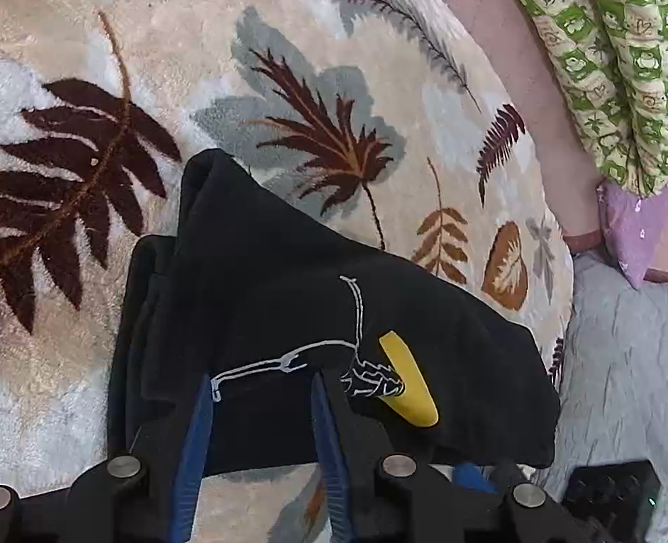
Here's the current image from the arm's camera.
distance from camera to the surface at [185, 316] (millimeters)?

152

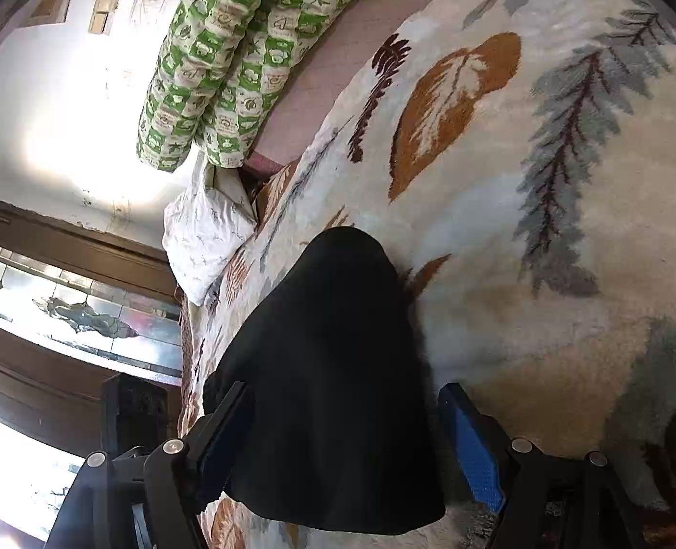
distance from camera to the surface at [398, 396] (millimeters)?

116

